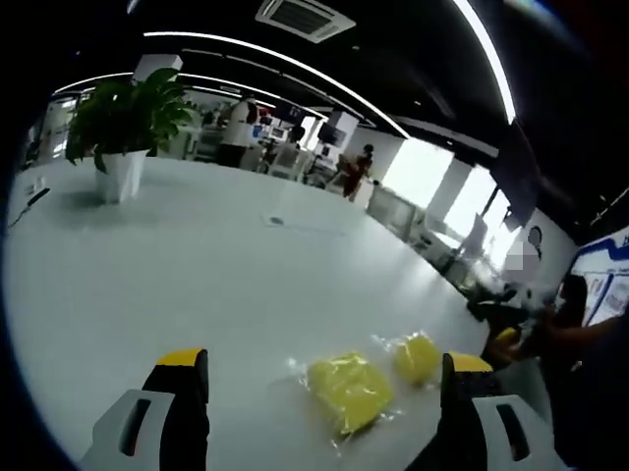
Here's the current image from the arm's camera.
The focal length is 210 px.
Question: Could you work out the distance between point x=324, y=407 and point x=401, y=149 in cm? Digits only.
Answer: 604.3

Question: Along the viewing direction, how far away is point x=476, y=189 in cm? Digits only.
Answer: 353.6

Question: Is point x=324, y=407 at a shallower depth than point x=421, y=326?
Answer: Yes.

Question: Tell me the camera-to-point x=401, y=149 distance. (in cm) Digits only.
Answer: 493.2

